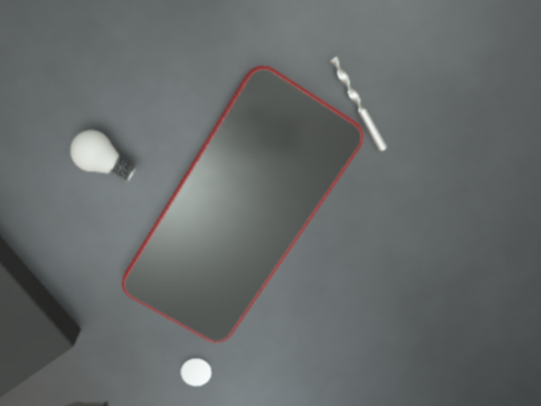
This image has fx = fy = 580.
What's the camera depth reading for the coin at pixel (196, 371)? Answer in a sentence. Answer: I'd estimate 0.37 m.
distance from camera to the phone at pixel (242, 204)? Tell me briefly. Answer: Estimated at 0.34 m.
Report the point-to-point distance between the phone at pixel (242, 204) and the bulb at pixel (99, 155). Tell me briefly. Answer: 0.09 m
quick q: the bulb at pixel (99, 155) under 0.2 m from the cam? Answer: no
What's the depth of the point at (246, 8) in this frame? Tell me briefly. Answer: Close to 0.32 m.
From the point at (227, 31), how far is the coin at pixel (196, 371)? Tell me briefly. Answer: Around 0.21 m.
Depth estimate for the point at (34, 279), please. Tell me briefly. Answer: 0.34 m or so.
